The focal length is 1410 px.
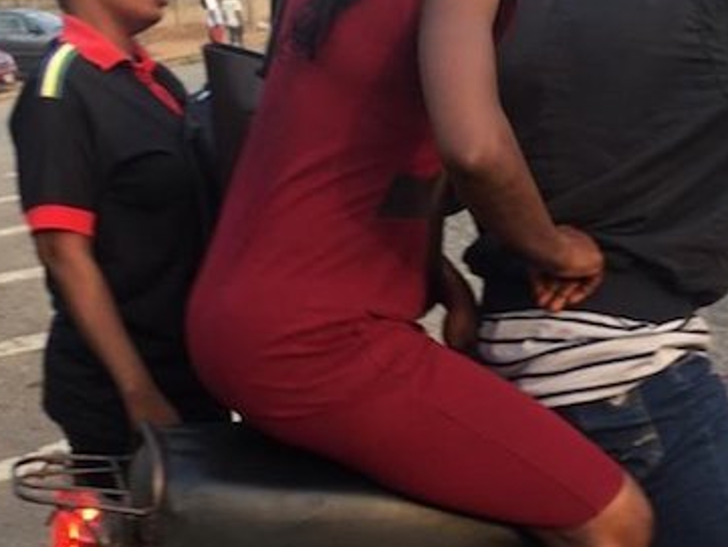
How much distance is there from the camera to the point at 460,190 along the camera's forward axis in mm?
1964

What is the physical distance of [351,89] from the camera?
6.56 ft

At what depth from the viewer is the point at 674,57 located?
2.10 m

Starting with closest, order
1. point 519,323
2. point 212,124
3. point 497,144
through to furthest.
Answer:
point 497,144 → point 519,323 → point 212,124

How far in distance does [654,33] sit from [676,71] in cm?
7

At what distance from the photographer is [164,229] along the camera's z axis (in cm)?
282

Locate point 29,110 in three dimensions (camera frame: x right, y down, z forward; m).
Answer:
(-0.65, -0.32, 2.75)

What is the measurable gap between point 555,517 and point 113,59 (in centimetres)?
133

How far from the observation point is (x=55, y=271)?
107 inches

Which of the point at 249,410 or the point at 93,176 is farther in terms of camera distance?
the point at 93,176

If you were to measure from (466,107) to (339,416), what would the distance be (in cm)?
49

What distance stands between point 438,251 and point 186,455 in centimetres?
51

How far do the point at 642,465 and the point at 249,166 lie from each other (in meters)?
0.76

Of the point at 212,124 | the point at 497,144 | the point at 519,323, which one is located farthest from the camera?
the point at 212,124

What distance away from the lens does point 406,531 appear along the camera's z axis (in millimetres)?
2135

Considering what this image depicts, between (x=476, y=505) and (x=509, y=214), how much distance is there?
1.44 ft

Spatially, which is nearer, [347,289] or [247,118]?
[347,289]

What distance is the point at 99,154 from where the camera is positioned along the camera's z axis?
274 centimetres

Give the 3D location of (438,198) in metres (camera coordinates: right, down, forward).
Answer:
(0.11, -0.11, 2.12)

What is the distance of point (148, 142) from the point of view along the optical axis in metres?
2.76

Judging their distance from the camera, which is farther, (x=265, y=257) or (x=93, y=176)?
(x=93, y=176)

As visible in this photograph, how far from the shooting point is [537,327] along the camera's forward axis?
2.24m

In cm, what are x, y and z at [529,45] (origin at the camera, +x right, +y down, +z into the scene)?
(26, -35, 216)
